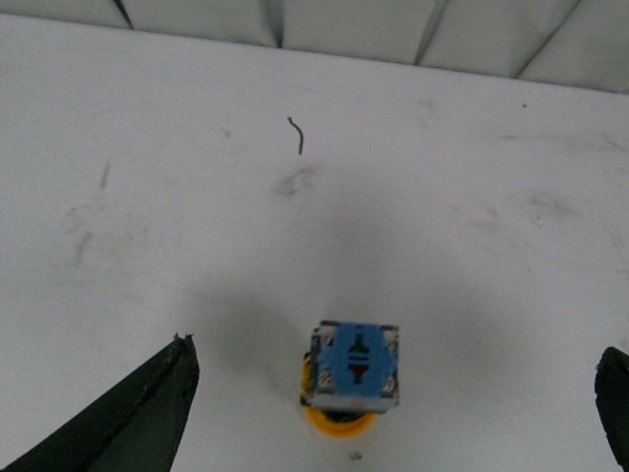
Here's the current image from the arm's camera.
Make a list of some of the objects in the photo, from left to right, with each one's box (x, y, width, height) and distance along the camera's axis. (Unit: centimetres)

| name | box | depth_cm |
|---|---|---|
| yellow ring | [300, 357, 76, 82] | 23.6 |
| blue square electronic component | [302, 321, 97, 93] | 19.2 |

